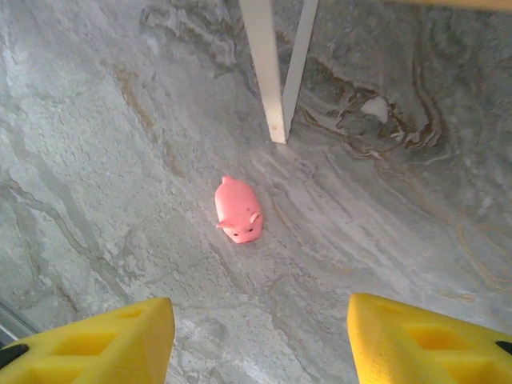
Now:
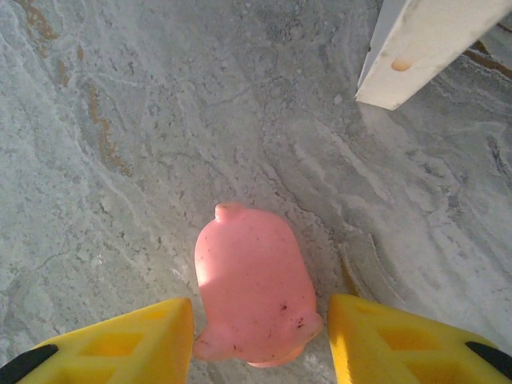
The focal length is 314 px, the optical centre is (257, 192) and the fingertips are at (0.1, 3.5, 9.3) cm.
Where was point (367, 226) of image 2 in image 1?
[282, 189]
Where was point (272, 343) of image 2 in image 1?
[244, 222]
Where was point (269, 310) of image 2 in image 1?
[243, 211]
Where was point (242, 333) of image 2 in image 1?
[233, 219]
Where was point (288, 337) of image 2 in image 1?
[250, 220]
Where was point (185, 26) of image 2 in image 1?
[207, 118]
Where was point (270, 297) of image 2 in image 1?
[243, 206]
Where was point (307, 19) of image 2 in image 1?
[253, 114]
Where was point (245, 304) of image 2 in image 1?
[234, 209]
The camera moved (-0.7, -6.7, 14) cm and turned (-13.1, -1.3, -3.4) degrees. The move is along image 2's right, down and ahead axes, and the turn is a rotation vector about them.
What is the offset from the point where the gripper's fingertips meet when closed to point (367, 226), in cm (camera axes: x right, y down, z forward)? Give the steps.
Match in image 1: (282, 189)
Lens distortion: small
Corrected for the turn = (282, 189) rotated by (13.1, 1.3, 3.4) degrees = (292, 117)
Shift in y = 117 - 226 = -109 px
Pixels from centre = 117 - 192 = -75 px
Depth = (focal length × move down - pixels from centre × move ahead) / shift = (314 × (-6.7) - (-75) × 14) / (-109) = (-2103.8 - (-1050)) / (-109) = -1053.8 / (-109) = 9.7 cm
Right of the camera = (x - centre x) × depth / focal length = (367 - 257) × 9.7 / 314 = 3.4 cm
Down from the camera = (y - centre y) × depth / focal length = (226 - 192) × 9.7 / 314 = 1.1 cm
Offset = (right, down, depth) - fingertips = (3.4, 1.1, 9.7) - (0.1, 3.5, 9.3) = (3.3, -2.4, 0.4) cm
Would the fingertips close on that exact spot? no
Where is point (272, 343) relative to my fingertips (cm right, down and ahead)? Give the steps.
Match in image 1: (244, 222)
Lens distortion: small
Corrected for the turn = (244, 222) rotated by (13.1, 1.3, 3.4) degrees = (251, 149)
Shift in y = 149 - 343 = -194 px
Pixels from centre = 149 - 192 = -43 px
Depth = (focal length × move down - pixels from centre × move ahead) / shift = (314 × (-6.7) - (-43) × 14) / (-194) = (-2103.8 - (-602)) / (-194) = -1501.8 / (-194) = 7.7 cm
Right of the camera = (x - centre x) × depth / focal length = (272 - 257) × 7.7 / 314 = 0.4 cm
Down from the camera = (y - centre y) × depth / focal length = (343 - 192) × 7.7 / 314 = 3.7 cm
Offset = (right, down, depth) - fingertips = (0.4, 3.7, 7.7) - (0.1, 3.5, 9.3) = (0.3, 0.2, -1.6) cm
Would the fingertips close on that exact spot? yes
